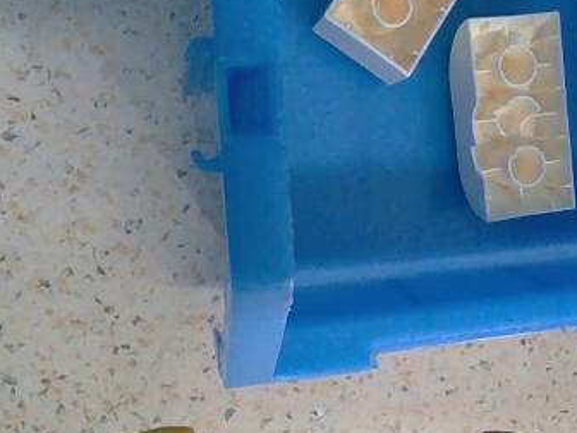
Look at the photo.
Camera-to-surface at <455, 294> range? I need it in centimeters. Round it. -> 19 cm.
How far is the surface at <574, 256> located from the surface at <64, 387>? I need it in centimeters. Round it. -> 17 cm.
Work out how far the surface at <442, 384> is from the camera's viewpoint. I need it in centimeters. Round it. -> 24 cm.
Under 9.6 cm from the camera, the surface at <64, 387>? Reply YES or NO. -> NO.
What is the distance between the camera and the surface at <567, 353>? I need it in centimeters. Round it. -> 25 cm.
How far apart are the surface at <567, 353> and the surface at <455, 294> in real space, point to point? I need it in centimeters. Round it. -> 9 cm.
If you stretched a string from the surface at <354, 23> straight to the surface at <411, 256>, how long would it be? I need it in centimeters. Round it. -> 8 cm.
